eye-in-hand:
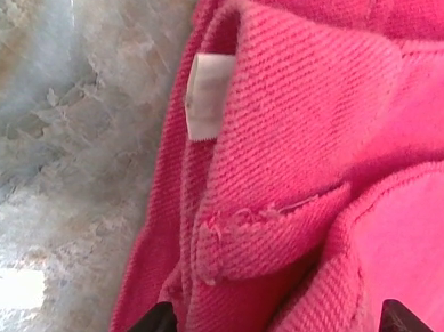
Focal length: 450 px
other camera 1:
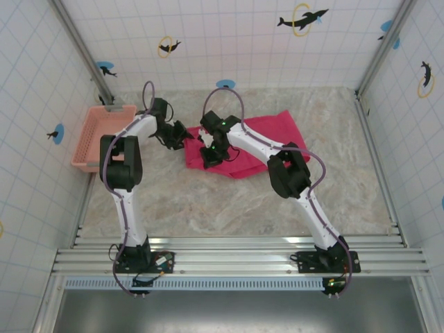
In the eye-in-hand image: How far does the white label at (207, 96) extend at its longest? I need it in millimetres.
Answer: 18 mm
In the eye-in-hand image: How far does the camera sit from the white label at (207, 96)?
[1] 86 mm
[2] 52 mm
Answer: [1] 86 mm
